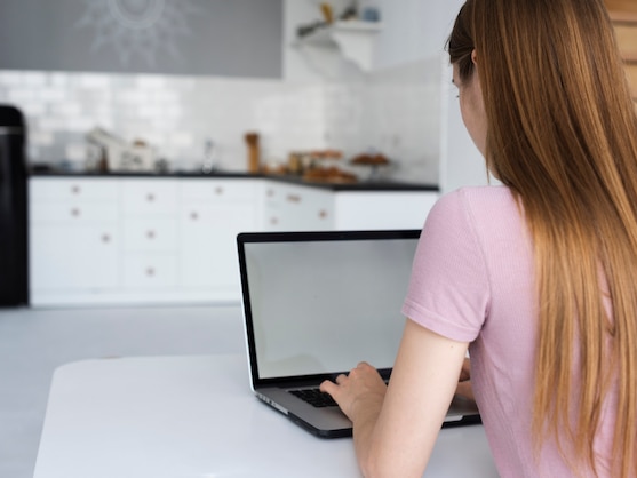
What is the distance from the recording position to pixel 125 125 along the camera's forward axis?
21.0 ft

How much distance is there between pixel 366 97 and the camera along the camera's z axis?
597 centimetres

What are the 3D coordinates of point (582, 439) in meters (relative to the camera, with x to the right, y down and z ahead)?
(0.28, 0.21, 0.92)

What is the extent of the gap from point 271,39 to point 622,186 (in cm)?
588

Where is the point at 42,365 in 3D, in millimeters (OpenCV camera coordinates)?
(-1330, 610, 4249)

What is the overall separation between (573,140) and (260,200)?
5.21 meters

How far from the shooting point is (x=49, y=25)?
620cm

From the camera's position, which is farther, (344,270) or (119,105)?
(119,105)

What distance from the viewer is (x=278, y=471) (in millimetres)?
1046

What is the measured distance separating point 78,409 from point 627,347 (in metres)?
0.78

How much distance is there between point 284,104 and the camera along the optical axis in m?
6.64

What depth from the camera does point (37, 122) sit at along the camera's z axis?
20.5 ft

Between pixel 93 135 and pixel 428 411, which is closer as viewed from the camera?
pixel 428 411

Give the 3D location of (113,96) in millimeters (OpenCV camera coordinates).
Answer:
(-1478, -1028, 6353)

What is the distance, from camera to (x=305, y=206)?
499 centimetres

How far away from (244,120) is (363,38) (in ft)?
4.28

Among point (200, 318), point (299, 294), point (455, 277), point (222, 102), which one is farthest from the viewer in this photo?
point (222, 102)

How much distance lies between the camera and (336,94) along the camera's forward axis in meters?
6.53

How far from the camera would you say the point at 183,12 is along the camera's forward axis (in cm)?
645

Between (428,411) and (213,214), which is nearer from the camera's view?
(428,411)

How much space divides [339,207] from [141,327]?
5.03 ft

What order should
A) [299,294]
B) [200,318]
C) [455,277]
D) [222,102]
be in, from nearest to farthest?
[455,277]
[299,294]
[200,318]
[222,102]

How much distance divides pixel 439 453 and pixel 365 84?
5050 millimetres
